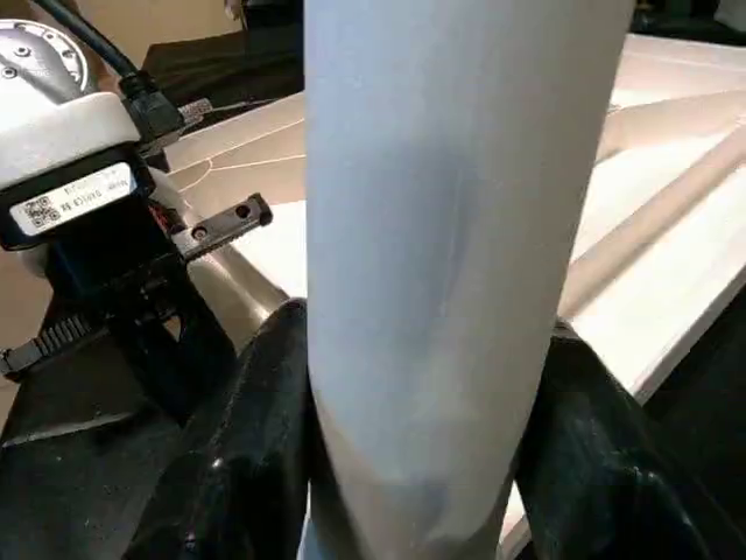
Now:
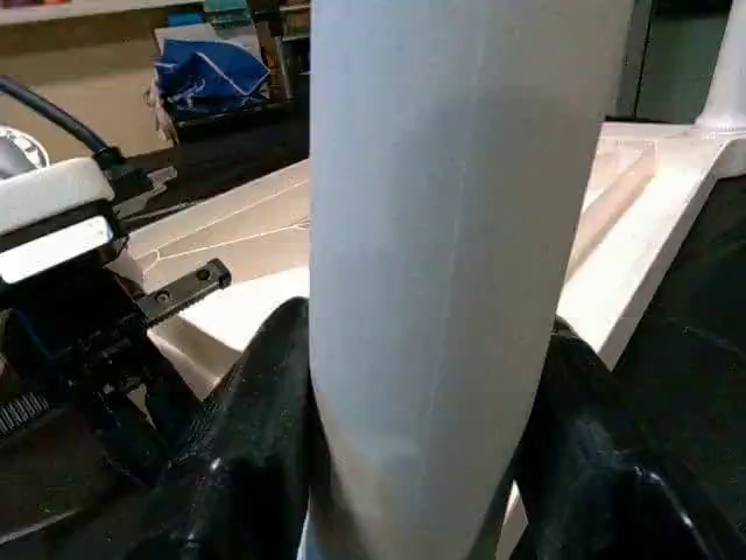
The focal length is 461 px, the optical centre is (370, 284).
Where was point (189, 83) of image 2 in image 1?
out of view
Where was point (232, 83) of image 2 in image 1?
out of view
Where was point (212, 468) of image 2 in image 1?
on the gripper
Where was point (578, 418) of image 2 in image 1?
on the gripper
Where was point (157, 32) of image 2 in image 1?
out of view
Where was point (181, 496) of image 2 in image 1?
on the gripper
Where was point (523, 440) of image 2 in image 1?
on the gripper
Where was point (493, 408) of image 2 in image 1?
on the gripper
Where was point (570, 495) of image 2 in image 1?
on the gripper
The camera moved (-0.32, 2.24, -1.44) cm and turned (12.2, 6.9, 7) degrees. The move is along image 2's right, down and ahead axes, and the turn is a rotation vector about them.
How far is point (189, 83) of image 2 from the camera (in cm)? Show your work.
In image 1: out of view, so can't triangulate
Depth ~ 115.2 cm
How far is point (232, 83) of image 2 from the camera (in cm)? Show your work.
In image 1: out of view, so can't triangulate
Depth ~ 114.6 cm
